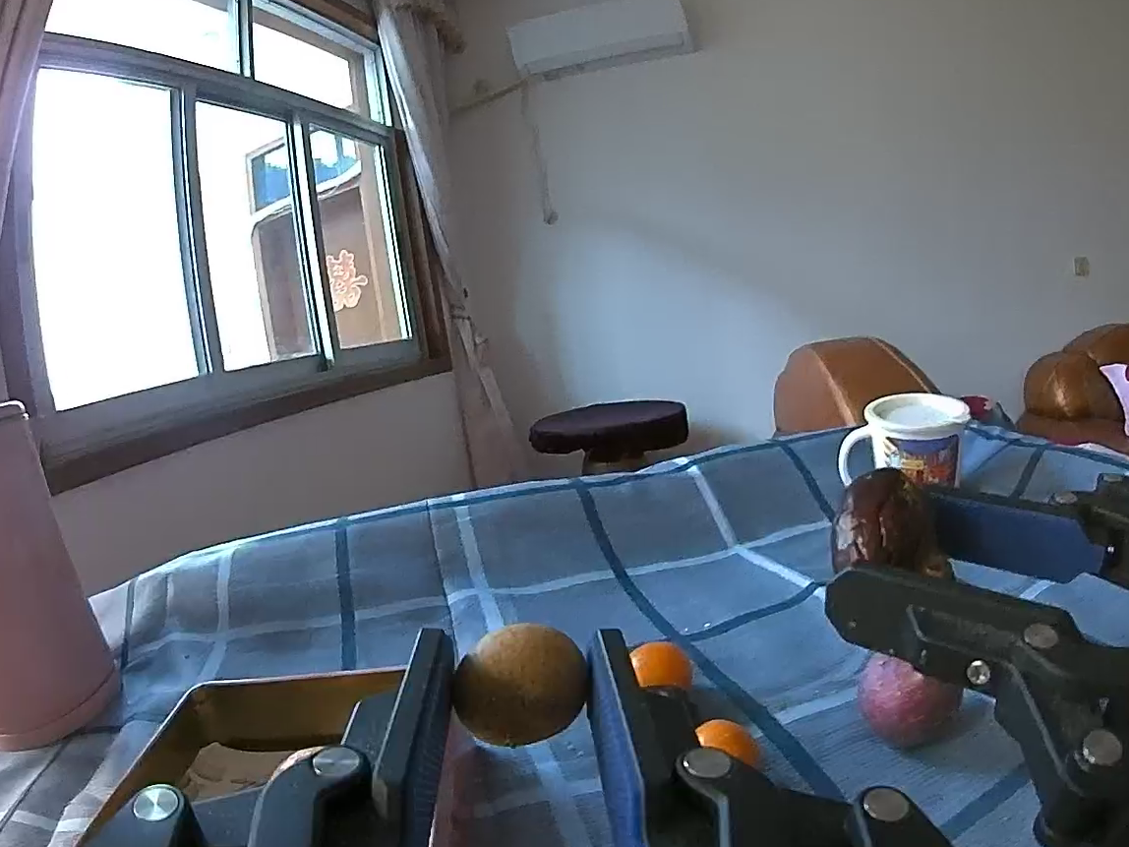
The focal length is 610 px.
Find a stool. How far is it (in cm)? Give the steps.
Position in the image: (614, 436)
Edges: (531, 444), (688, 430)
Size in pixels = √((688 - 531)² + (444 - 430)²) = 158 px
True size ≈ 59.0 cm
Depth = focal length · true size / size in pixels = 610 · 59.0 / 158 = 227.8 cm
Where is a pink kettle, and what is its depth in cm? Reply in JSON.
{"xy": [24, 653], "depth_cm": 29.7}
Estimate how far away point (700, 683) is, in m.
0.301
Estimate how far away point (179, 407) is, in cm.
131.6
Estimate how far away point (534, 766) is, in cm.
26.2
